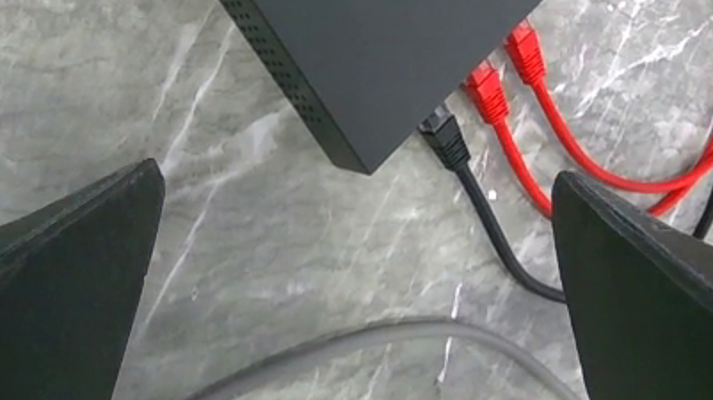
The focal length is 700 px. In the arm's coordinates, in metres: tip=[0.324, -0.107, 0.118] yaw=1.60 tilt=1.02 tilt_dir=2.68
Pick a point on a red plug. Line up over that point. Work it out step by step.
Red plug: at (484, 86)
Where the gripper would land: (175, 143)
Error right in the picture ≈ 0.125 m
Error up in the picture ≈ 0.019 m
Picture right, in the arm's axes = (cos(yaw), sin(yaw)) = (cos(1.60), sin(1.60)) = (-0.029, 1.000)
Picture up, in the arm's axes = (-sin(yaw), cos(yaw)) = (-1.000, -0.029)
Move = error right × picture right + error up × picture up = 0.125 × (-0.029, 1.000) + 0.019 × (-1.000, -0.029) = (-0.023, 0.124) m
Target = tip + move = (0.324, -0.107) + (-0.023, 0.124) = (0.301, 0.017) m
Length of the move = √((-0.023)² + 0.124²) = 0.126 m
Lined up before the move (within 0.02 m)? 0.126 ≥ 0.02, so no
